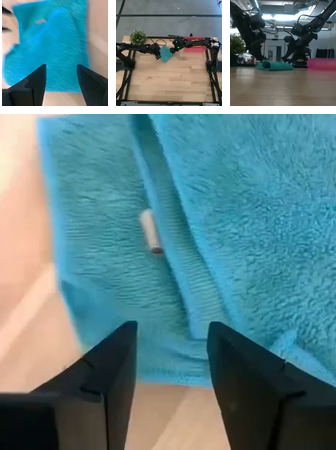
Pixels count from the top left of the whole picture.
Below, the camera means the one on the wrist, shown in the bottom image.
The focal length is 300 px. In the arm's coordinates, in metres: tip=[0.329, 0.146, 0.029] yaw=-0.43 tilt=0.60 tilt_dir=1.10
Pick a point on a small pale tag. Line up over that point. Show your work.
Small pale tag: at (150, 231)
Going straight down, the gripper lands at: (168, 342)
Gap right in the image ≈ -0.007 m
Gap up in the image ≈ 0.052 m
Image right, in the arm's axes = (cos(yaw), sin(yaw)) = (cos(-0.43), sin(-0.43)) = (0.909, -0.417)
Image up, in the arm's axes = (-sin(yaw), cos(yaw)) = (0.417, 0.909)
Move = gap right × image right + gap up × image up = -0.007 × (0.909, -0.417) + 0.052 × (0.417, 0.909) = (0.015, 0.050) m
New position = tip + move = (0.329, 0.146) + (0.015, 0.050) = (0.344, 0.196) m
Distance to move = √(0.015² + 0.050²) = 0.052 m
Already lined up (within 0.02 m)? 0.052 ≥ 0.02, so no
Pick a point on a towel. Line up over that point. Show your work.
Towel: at (237, 245)
Going straight down, the gripper lands at: (168, 342)
Gap right in the image ≈ 0.033 m
Gap up in the image ≈ 0.045 m
Image right, in the arm's axes = (cos(yaw), sin(yaw)) = (cos(-0.43), sin(-0.43)) = (0.909, -0.417)
Image up, in the arm's axes = (-sin(yaw), cos(yaw)) = (0.417, 0.909)
Move = gap right × image right + gap up × image up = 0.033 × (0.909, -0.417) + 0.045 × (0.417, 0.909) = (0.049, 0.027) m
New position = tip + move = (0.329, 0.146) + (0.049, 0.027) = (0.378, 0.173) m
Distance to move = √(0.049² + 0.027²) = 0.056 m
Already lined up (within 0.02 m)? 0.056 ≥ 0.02, so no
